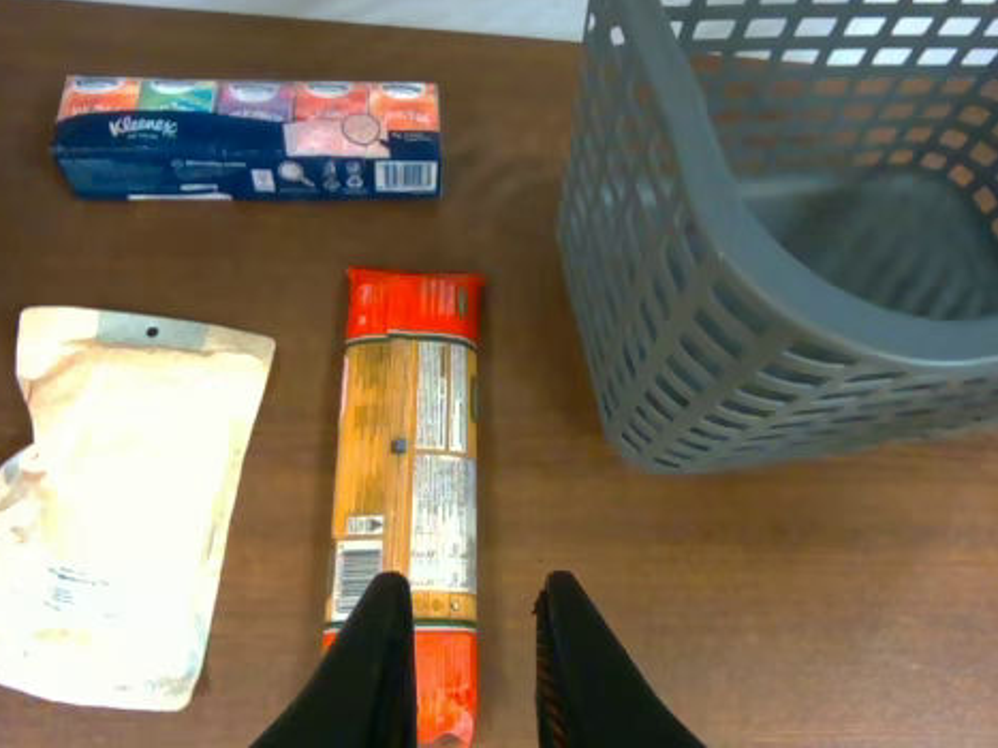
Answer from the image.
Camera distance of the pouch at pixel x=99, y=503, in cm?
39.9 centimetres

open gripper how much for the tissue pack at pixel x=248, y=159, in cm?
8.4 centimetres

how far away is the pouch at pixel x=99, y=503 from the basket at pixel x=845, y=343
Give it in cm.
39.9 centimetres

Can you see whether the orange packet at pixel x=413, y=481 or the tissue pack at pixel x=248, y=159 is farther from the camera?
The tissue pack

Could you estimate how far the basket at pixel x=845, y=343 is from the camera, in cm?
19.2 centimetres

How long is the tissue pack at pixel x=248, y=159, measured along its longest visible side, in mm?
263 millimetres

